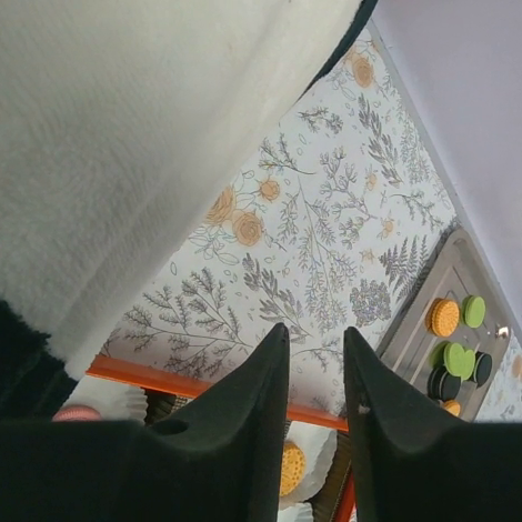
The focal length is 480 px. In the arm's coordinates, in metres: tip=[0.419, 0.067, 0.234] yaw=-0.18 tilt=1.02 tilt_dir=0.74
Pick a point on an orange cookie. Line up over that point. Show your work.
Orange cookie: at (297, 454)
Spot straight below the gripper: (75, 268)
Gap right in the image ≈ 0.177 m
Gap up in the image ≈ -0.189 m
Image right, in the arm's axes = (cos(yaw), sin(yaw)) = (cos(-0.18), sin(-0.18)) = (0.984, -0.179)
Image up, in the arm's axes = (-sin(yaw), cos(yaw)) = (0.179, 0.984)
Move = gap right × image right + gap up × image up = 0.177 × (0.984, -0.179) + (-0.189) × (0.179, 0.984) = (0.140, -0.218) m
Goal = tip + move = (0.419, 0.067) + (0.140, -0.218) = (0.559, -0.151) m
Distance to move = √(0.140² + (-0.218)²) = 0.259 m
Lined up before the move (within 0.02 m)? 0.259 ≥ 0.02, so no
